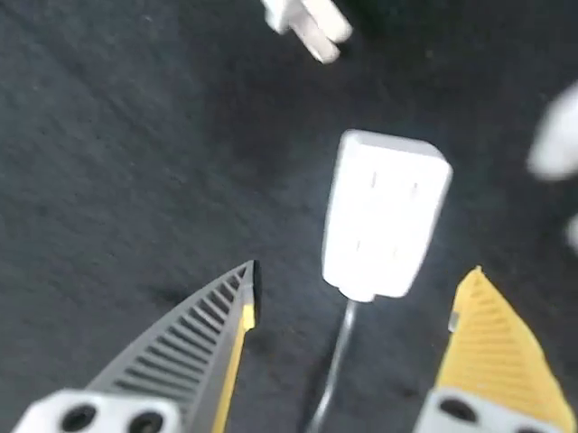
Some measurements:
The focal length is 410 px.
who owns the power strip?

Can't tell from the photo.

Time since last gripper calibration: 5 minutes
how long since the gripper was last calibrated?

5 minutes

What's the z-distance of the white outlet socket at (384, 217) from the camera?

4.7 inches

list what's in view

White power strip, cord, pronged white item, blurry white shapes, gripper fingers, dark surface

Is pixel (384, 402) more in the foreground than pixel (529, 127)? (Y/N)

N

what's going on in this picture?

Two gripper fingers, one grey and one yellow, are over a dark surface with a white power strip and its cord between them, and other white objects at the edges.

